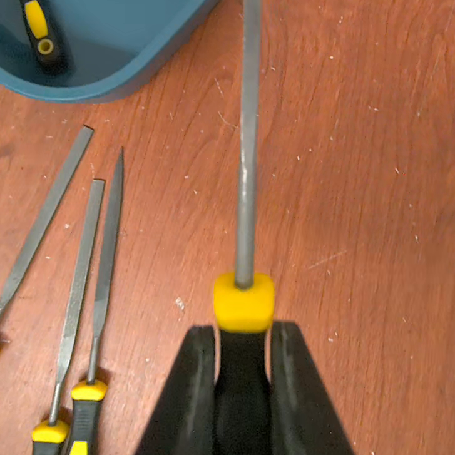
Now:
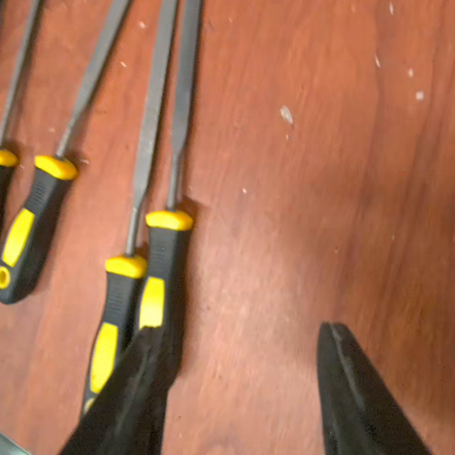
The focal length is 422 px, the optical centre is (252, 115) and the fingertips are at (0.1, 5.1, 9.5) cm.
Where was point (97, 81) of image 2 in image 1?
[24, 273]
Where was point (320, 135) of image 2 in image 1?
[202, 317]
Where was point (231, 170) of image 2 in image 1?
[138, 344]
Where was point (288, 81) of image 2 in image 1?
[181, 278]
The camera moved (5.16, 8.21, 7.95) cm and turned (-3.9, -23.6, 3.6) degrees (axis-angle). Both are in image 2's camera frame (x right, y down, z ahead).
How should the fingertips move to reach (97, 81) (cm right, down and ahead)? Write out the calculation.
Same point in image 1: (24, 273)
Lens distortion: small, but non-square pixels can throw off triangulation
Estimated depth ≈ 18.9 cm
Right of the camera = (x - centre x) * depth / focal length = (97 - 252) * 18.9 / 422 = -6.9 cm
Down from the camera = (y - centre y) * depth / focal length = (81 - 115) * 18.9 / 422 = -1.5 cm
Offset = (right, down, depth) - fingertips = (-6.9, -1.5, 18.9) - (0.1, 5.1, 9.5) = (-7.0, -6.6, 9.4) cm
Would closing now pinch that exact spot? no
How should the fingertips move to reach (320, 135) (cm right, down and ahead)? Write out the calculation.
Same point in image 1: (202, 317)
Lens distortion: small, but non-square pixels can throw off triangulation
Estimated depth ≈ 15.6 cm
Right of the camera = (x - centre x) * depth / focal length = (320 - 252) * 15.6 / 422 = 2.5 cm
Down from the camera = (y - centre y) * depth / focal length = (135 - 115) * 15.6 / 422 = 0.7 cm
Offset = (right, down, depth) - fingertips = (2.5, 0.7, 15.6) - (0.1, 5.1, 9.5) = (2.4, -4.4, 6.1) cm
Would closing now pinch that exact spot? no
